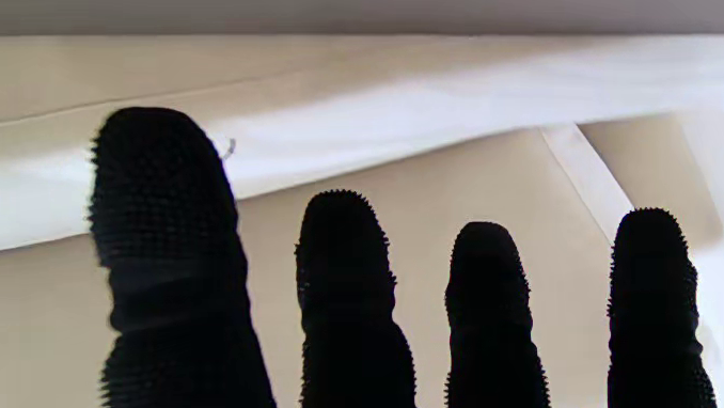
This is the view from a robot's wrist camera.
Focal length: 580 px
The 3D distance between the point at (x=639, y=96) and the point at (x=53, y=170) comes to 0.39m.
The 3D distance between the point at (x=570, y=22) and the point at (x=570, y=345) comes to 0.23m.
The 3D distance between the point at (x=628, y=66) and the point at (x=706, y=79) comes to 0.08m.
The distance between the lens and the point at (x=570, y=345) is 0.38m.
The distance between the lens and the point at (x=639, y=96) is 0.42m.
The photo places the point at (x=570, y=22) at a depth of 0.41m.
